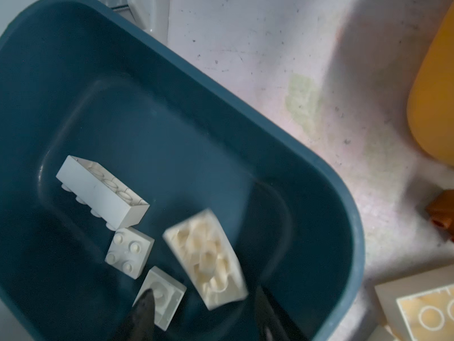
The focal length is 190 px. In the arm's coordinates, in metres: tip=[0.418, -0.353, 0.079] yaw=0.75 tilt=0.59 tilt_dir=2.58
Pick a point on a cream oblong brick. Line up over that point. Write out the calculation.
Cream oblong brick: at (203, 259)
Going straight down, the gripper lands at: (211, 274)
Gap right in the picture ≈ -0.005 m
Gap up in the picture ≈ 0.008 m
Picture right, in the arm's axes = (cos(yaw), sin(yaw)) = (cos(0.75), sin(0.75)) = (0.732, 0.682)
Picture up, in the arm's axes = (-sin(yaw), cos(yaw)) = (-0.682, 0.732)
Move = gap right × picture right + gap up × picture up = -0.005 × (0.732, 0.682) + 0.008 × (-0.682, 0.732) = (-0.009, 0.002) m
Target = tip + move = (0.418, -0.353) + (-0.009, 0.002) = (0.409, -0.351) m
Length of the move = √((-0.009)² + 0.002²) = 0.009 m
Lined up before moving (within 0.02 m)? 0.009 < 0.02, so yes
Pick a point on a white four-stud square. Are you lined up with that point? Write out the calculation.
White four-stud square: at (130, 256)
Going straight down, the gripper lands at: (211, 274)
Gap right in the picture ≈ -0.067 m
Gap up in the picture ≈ 0.004 m
Picture right, in the arm's axes = (cos(yaw), sin(yaw)) = (cos(0.75), sin(0.75)) = (0.732, 0.682)
Picture up, in the arm's axes = (-sin(yaw), cos(yaw)) = (-0.682, 0.732)
Move = gap right × picture right + gap up × picture up = -0.067 × (0.732, 0.682) + 0.004 × (-0.682, 0.732) = (-0.052, -0.043) m
Target = tip + move = (0.418, -0.353) + (-0.052, -0.043) = (0.366, -0.396) m
Length of the move = √((-0.052)² + (-0.043)²) = 0.067 m
Lined up (within 0.02 m)? 0.067 ≥ 0.02, so no
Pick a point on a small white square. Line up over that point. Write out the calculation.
Small white square: at (166, 290)
Going straight down, the gripper lands at: (211, 274)
Gap right in the picture ≈ -0.035 m
Gap up in the picture ≈ -0.018 m
Picture right, in the arm's axes = (cos(yaw), sin(yaw)) = (cos(0.75), sin(0.75)) = (0.732, 0.682)
Picture up, in the arm's axes = (-sin(yaw), cos(yaw)) = (-0.682, 0.732)
Move = gap right × picture right + gap up × picture up = -0.035 × (0.732, 0.682) + (-0.018) × (-0.682, 0.732) = (-0.013, -0.037) m
Target = tip + move = (0.418, -0.353) + (-0.013, -0.037) = (0.405, -0.390) m
Length of the move = √((-0.013)² + (-0.037)²) = 0.039 m
Lined up before moving (within 0.02 m)? 0.039 ≥ 0.02, so no
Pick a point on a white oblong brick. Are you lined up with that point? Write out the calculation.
White oblong brick: at (102, 192)
Going straight down, the gripper lands at: (211, 274)
Gap right in the picture ≈ -0.083 m
Gap up in the picture ≈ 0.052 m
Picture right, in the arm's axes = (cos(yaw), sin(yaw)) = (cos(0.75), sin(0.75)) = (0.732, 0.682)
Picture up, in the arm's axes = (-sin(yaw), cos(yaw)) = (-0.682, 0.732)
Move = gap right × picture right + gap up × picture up = -0.083 × (0.732, 0.682) + 0.052 × (-0.682, 0.732) = (-0.096, -0.019) m
Target = tip + move = (0.418, -0.353) + (-0.096, -0.019) = (0.322, -0.372) m
Length of the move = √((-0.096)² + (-0.019)²) = 0.098 m
Lined up (within 0.02 m)? 0.098 ≥ 0.02, so no
